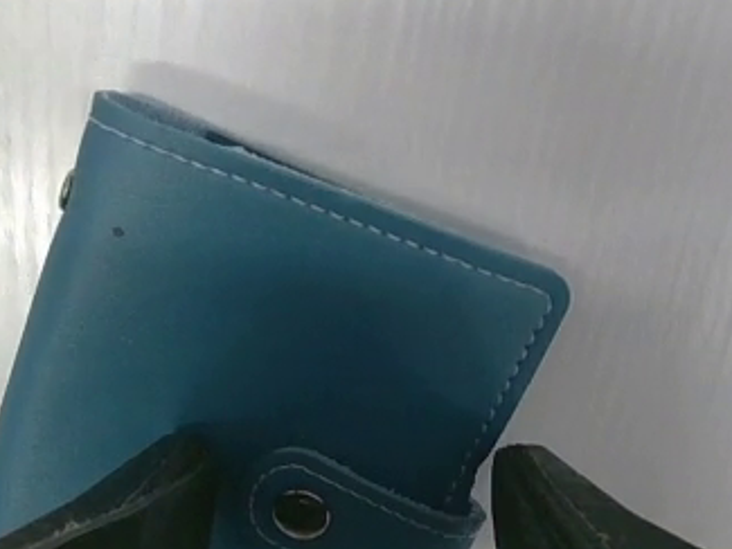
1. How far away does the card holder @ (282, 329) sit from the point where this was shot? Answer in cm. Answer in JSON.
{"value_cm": 13.9}
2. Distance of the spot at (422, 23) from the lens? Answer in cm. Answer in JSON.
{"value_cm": 14.5}
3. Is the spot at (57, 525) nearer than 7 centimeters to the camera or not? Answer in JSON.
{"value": false}
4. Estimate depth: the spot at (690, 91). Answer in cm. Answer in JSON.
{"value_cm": 14.9}
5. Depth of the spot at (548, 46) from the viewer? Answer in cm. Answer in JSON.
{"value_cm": 14.7}
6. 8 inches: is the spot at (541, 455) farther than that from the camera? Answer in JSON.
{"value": false}
